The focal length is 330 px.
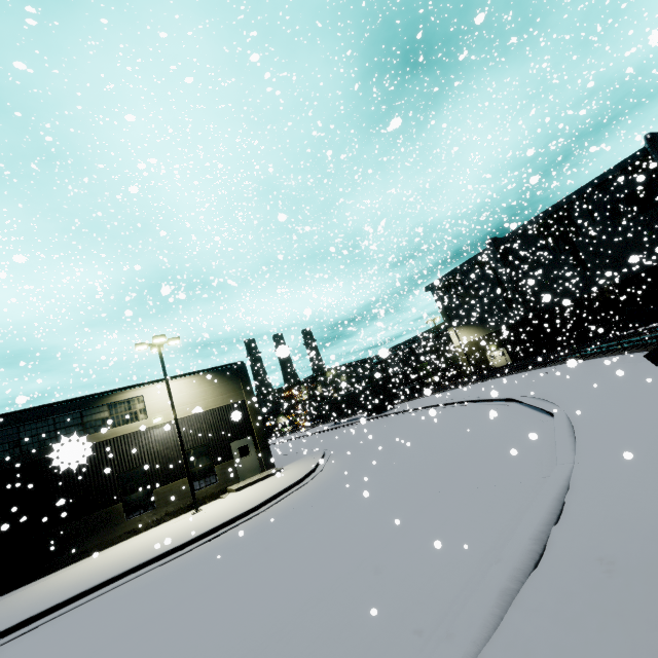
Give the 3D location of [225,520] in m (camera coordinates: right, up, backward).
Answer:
(-4.04, -7.50, -12.88)

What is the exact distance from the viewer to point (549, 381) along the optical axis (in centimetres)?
1859

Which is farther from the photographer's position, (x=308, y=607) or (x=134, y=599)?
(x=134, y=599)

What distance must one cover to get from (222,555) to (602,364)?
71.5ft

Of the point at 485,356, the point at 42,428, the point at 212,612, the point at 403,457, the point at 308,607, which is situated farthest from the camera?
the point at 485,356

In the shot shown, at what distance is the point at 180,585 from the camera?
28.2 feet

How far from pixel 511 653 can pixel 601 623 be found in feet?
3.02

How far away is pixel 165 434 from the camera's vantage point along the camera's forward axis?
20000 mm

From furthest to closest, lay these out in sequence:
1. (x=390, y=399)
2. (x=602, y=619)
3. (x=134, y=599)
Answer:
(x=390, y=399) → (x=134, y=599) → (x=602, y=619)

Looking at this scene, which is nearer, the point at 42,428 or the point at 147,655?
the point at 147,655

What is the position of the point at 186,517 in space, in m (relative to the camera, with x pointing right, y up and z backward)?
(-7.64, -10.12, -17.66)

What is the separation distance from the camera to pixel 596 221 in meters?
35.6

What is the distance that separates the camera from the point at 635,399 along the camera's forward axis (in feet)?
32.4

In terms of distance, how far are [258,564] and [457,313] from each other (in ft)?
160

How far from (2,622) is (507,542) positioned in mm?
14391

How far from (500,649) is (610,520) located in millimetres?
2733

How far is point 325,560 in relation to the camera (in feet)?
23.6

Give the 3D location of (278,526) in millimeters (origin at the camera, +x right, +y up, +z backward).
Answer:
(-1670, -6495, -10797)

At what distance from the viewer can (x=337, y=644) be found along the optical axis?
4.53 meters

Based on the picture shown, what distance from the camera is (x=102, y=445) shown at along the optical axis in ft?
60.1

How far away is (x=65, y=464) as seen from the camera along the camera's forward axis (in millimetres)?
1521

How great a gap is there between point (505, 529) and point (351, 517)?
4551mm

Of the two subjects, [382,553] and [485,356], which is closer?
[382,553]
